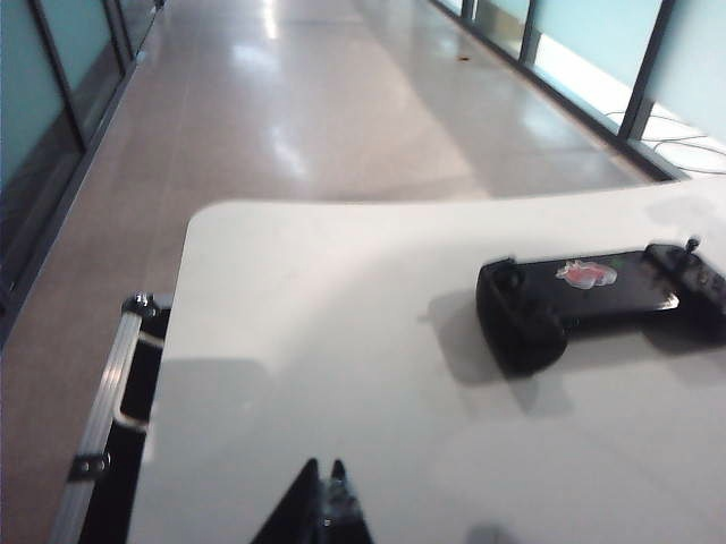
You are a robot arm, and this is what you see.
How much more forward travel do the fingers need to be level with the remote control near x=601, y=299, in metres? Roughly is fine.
0.31
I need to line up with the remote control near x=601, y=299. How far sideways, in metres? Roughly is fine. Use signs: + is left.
-0.20
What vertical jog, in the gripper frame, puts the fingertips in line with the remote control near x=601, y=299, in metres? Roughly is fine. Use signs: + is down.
0.15
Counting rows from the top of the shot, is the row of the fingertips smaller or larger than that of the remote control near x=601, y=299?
larger
